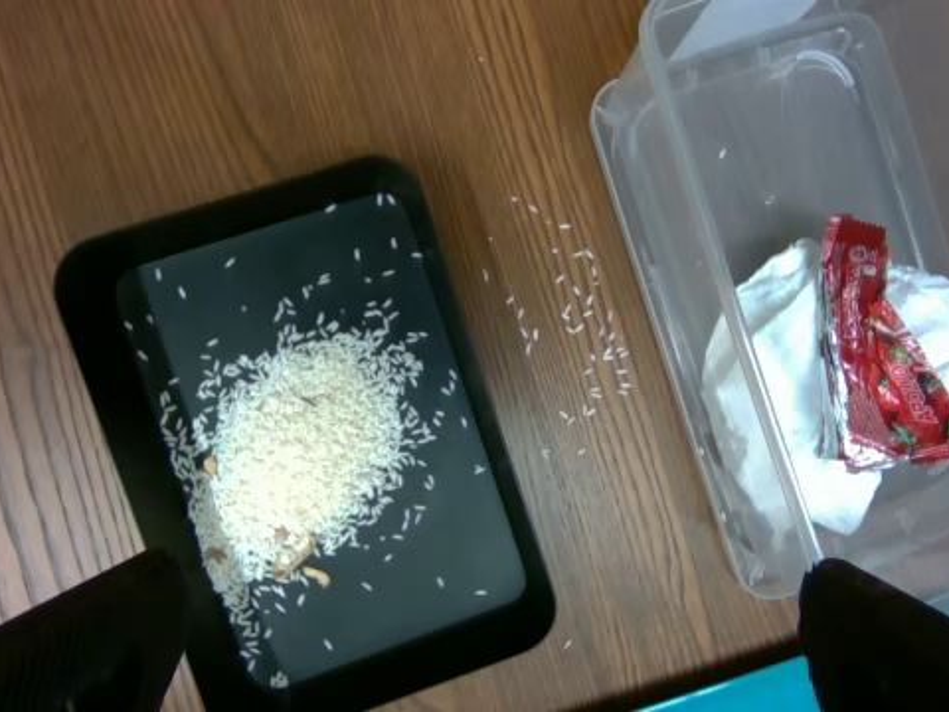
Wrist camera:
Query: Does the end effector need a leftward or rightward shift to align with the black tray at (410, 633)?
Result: left
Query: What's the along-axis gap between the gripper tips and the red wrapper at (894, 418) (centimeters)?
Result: 21.5
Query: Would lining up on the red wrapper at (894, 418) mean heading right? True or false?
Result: True
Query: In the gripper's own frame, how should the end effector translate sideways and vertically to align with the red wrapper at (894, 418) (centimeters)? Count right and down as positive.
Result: 20.6, 10.2
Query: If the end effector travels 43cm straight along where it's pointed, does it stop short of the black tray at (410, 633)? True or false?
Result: False
